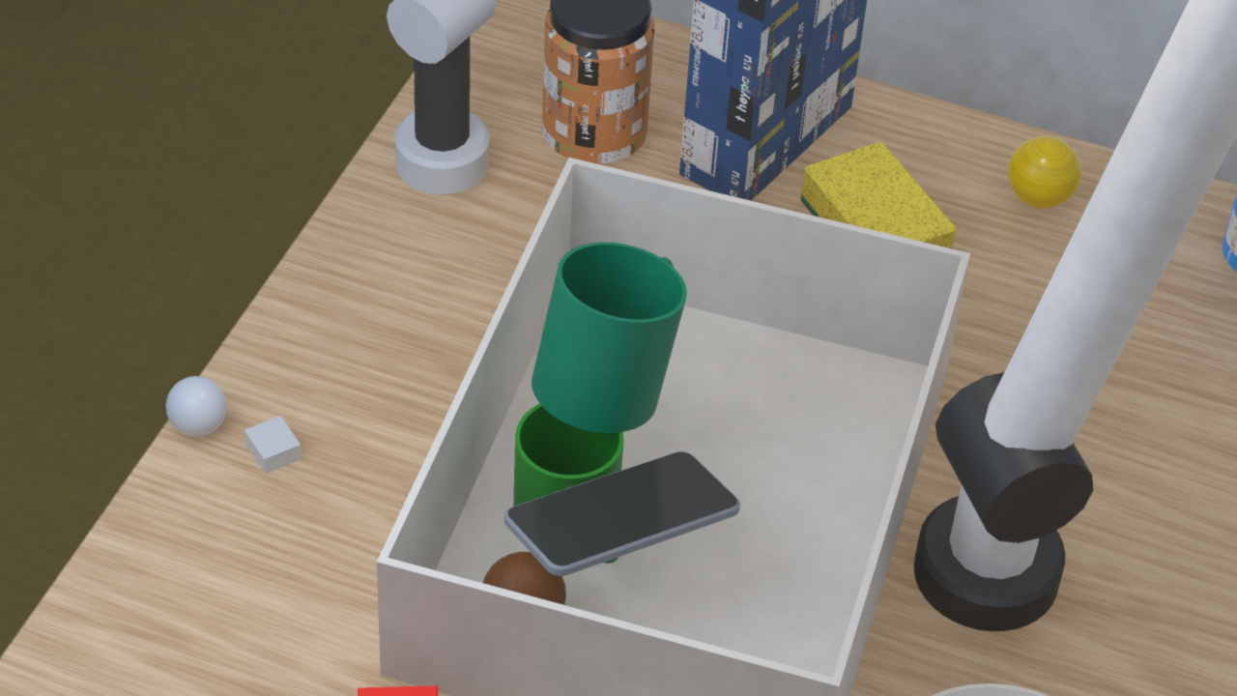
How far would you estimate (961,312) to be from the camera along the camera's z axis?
2.003 metres

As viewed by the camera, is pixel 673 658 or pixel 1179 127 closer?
pixel 1179 127

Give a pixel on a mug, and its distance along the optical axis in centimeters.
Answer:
(602, 350), 173.4 centimeters

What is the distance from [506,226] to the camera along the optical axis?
2046 millimetres

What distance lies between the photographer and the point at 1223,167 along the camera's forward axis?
2.353 m

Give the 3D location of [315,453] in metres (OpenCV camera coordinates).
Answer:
(-0.216, 0.075, 1.876)

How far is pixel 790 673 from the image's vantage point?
161.3 cm

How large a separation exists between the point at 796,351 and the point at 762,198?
0.169 m

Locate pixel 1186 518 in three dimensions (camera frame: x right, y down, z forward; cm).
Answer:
(40.3, 12.1, 187.2)

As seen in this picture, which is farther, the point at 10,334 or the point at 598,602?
the point at 10,334

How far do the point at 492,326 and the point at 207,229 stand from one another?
138.4 cm

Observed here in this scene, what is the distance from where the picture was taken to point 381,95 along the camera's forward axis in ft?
10.836

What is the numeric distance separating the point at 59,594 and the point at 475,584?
0.317 metres

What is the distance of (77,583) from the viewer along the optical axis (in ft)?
5.862

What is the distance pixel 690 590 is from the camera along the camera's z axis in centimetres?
180.3

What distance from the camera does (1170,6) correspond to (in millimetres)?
2257

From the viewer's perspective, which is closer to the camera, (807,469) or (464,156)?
(807,469)

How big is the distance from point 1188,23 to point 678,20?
3.362 ft

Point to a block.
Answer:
[273, 444]
